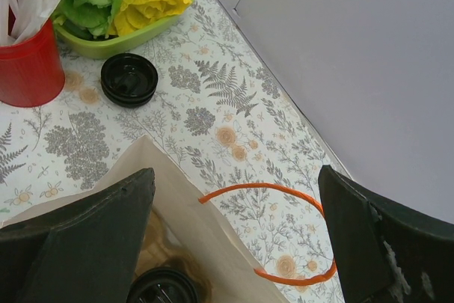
Please estimate the fingertips' distance from the paper bag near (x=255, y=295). (in centimeters)
Answer:
Around 21 cm
In this picture, the lid near (x=129, y=74) is left of the gripper or right?
Answer:
Left
fingertips to the lid near (x=129, y=74), forward component along the gripper's axis only, in centimeters?
Answer:
Around 32 cm
